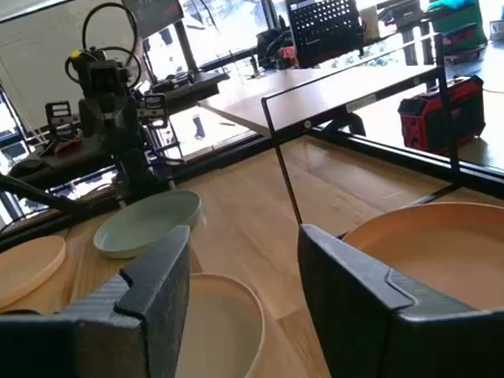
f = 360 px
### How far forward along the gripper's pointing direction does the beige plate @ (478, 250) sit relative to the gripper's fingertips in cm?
18.8

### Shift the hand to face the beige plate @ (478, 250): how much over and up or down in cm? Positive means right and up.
23.3, -12.2

